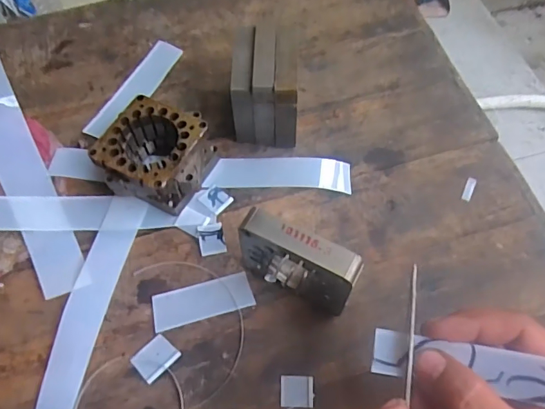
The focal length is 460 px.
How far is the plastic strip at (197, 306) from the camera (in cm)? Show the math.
Edge pixels: (153, 315), (250, 287)
Real size ≈ 7.1 cm
Size in the image = √((250 − 153)² + (315 − 287)²) = 101 px
Distance = focal length × real size / size in the image = 460 × 7.1 / 101 = 32.3 cm
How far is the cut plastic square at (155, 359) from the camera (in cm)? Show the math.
Edge pixels: (139, 373), (171, 343)
Real size ≈ 2.9 cm
Size in the image = √((171 − 139)² + (373 − 343)²) = 44 px
Distance = focal length × real size / size in the image = 460 × 2.9 / 44 = 30.3 cm
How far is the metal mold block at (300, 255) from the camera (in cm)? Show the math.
Edge pixels: (238, 230), (352, 288)
Real size ≈ 8.1 cm
Size in the image = √((352 − 238)² + (288 − 230)²) = 128 px
Distance = focal length × real size / size in the image = 460 × 8.1 / 128 = 29.1 cm
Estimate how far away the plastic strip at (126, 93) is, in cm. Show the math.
Edge pixels: (173, 45), (94, 137)
Real size ≈ 10.9 cm
Size in the image = √((173 − 94)² + (137 − 45)²) = 121 px
Distance = focal length × real size / size in the image = 460 × 10.9 / 121 = 41.4 cm
